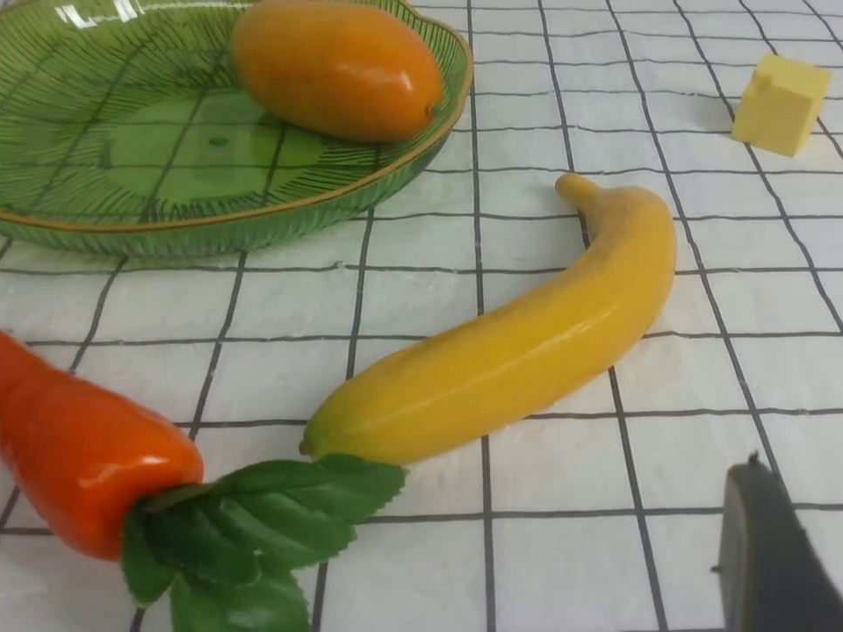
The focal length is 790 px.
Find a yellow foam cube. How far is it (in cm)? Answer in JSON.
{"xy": [781, 97], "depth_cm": 40.0}
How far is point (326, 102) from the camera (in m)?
0.379
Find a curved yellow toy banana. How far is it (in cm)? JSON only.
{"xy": [493, 369], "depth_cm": 25.2}
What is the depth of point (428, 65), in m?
0.379
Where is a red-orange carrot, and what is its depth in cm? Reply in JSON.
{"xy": [91, 453], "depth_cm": 21.3}
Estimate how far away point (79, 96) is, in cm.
41.9
